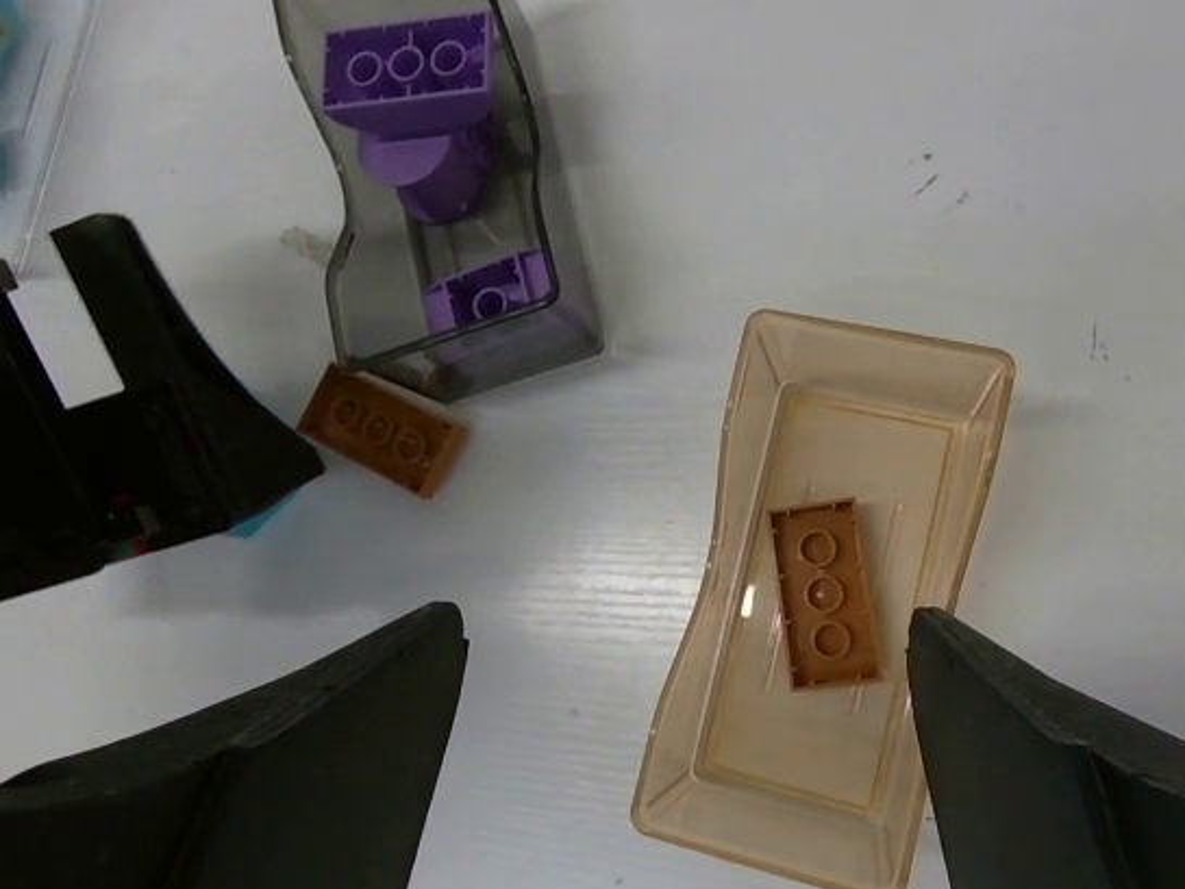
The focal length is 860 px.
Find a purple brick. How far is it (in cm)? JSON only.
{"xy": [407, 77], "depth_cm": 30.9}
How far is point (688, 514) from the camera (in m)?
0.320
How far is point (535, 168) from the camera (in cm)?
31.1
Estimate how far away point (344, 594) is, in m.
0.341
